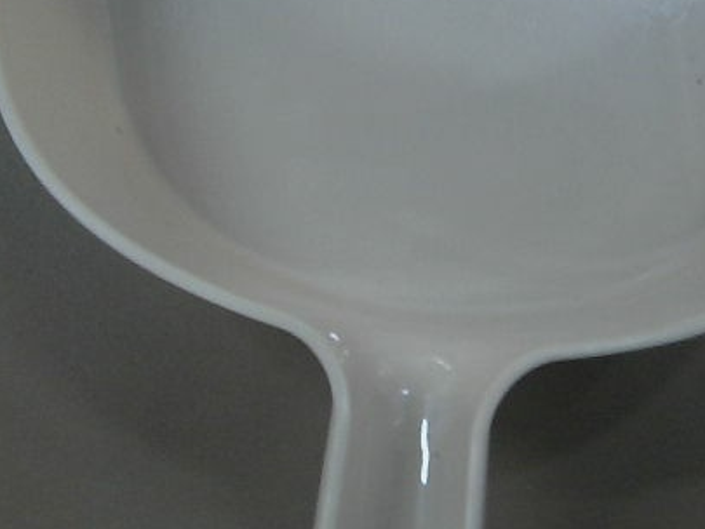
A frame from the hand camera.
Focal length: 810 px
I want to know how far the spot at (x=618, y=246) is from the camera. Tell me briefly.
The spot at (x=618, y=246) sits about 21.9 cm away.

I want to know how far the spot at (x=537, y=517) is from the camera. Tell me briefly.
The spot at (x=537, y=517) sits about 21.3 cm away.

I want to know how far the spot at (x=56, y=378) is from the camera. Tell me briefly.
The spot at (x=56, y=378) sits about 22.3 cm away.

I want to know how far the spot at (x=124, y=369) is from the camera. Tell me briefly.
The spot at (x=124, y=369) sits about 22.2 cm away.

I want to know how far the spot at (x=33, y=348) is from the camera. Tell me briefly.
The spot at (x=33, y=348) sits about 22.4 cm away.

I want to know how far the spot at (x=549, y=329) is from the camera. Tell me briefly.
The spot at (x=549, y=329) sits about 20.4 cm away.

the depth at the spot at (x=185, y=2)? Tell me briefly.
Roughly 23.2 cm.

